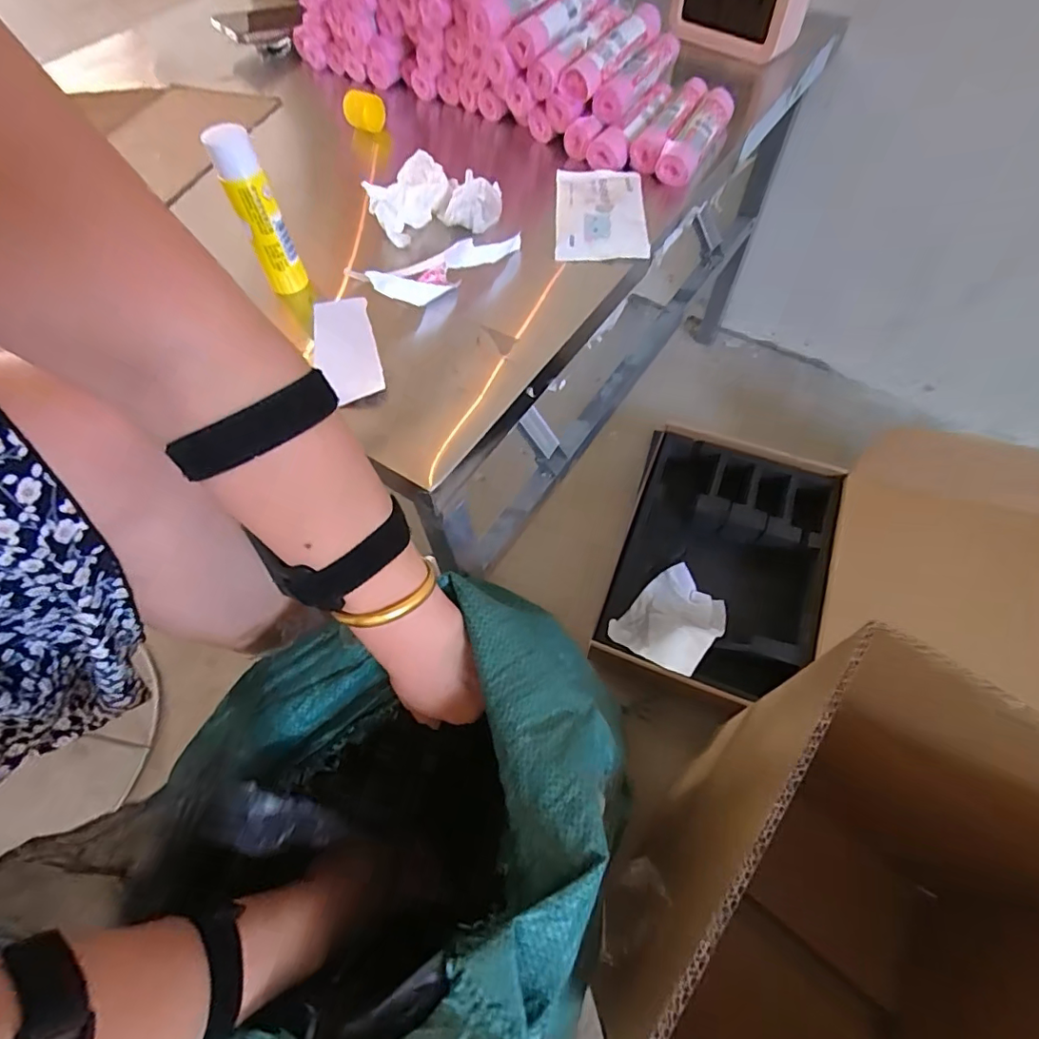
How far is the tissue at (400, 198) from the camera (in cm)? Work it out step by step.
Endpoints: (376, 220), (445, 172)
Actual span ≈ 7.0 cm
Span in the image = sqrt((445 - 376)^2 + (220 - 172)^2) = 84 px
Focal length ≈ 540 px
Distance = focal length * actual span / span in the image = 540 * 7.0 / 84 = 45.0 cm
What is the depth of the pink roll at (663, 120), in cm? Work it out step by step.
Endpoints: (695, 77), (633, 170)
Actual span ≈ 10.4 cm
Span in the image = sqrt((695 - 633)^2 + (170 - 77)^2) = 112 px
Distance = focal length * actual span / span in the image = 540 * 10.4 / 112 = 50.1 cm
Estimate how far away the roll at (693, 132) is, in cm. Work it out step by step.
Endpoints: (726, 90), (662, 183)
Actual span ≈ 10.3 cm
Span in the image = sqrt((726 - 662)^2 + (183 - 90)^2) = 113 px
Distance = focal length * actual span / span in the image = 540 * 10.3 / 113 = 49.2 cm
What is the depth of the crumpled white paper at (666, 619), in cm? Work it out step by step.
Endpoints: (610, 640), (685, 564)
Actual span ≈ 13.8 cm
Span in the image = sqrt((685 - 610)^2 + (640 - 564)^2) = 107 px
Distance = focal length * actual span / span in the image = 540 * 13.8 / 107 = 69.6 cm
